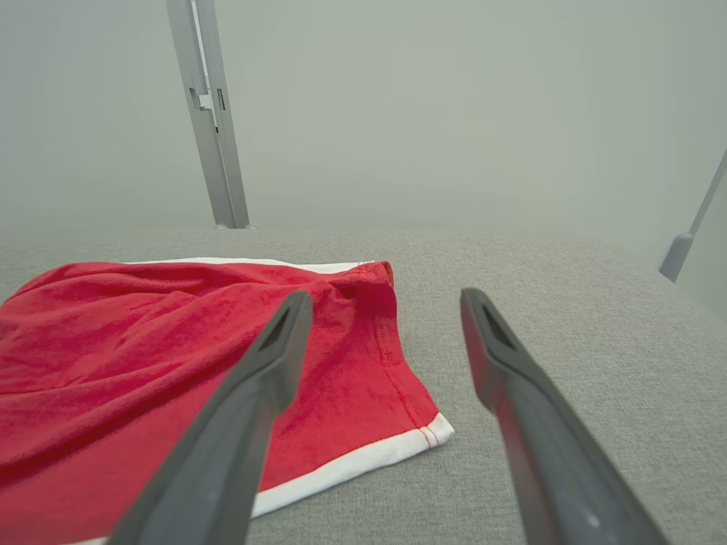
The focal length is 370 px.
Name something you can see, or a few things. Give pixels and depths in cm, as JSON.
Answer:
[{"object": "white hem", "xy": [357, 461], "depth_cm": 20.3}]

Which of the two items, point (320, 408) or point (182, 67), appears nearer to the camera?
point (320, 408)

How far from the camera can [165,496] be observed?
5.3cm

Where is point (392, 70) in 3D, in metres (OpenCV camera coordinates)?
(0.051, -0.352, 0.647)

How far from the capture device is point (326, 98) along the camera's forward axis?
26.51 inches

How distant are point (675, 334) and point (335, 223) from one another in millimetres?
611

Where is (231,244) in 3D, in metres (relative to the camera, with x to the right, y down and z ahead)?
(-0.152, -0.032, 0.433)

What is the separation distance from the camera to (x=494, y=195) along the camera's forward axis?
762mm

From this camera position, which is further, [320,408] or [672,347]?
[672,347]

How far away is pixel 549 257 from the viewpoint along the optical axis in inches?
16.60

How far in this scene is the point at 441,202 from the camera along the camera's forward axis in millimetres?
772

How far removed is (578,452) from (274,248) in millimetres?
390

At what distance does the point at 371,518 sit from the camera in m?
0.185

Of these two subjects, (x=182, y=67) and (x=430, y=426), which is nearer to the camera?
(x=430, y=426)

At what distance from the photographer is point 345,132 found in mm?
704

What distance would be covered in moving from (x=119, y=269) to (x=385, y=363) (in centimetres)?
22.3

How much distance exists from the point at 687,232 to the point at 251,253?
93.2 centimetres

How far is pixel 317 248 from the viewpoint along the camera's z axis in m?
0.423
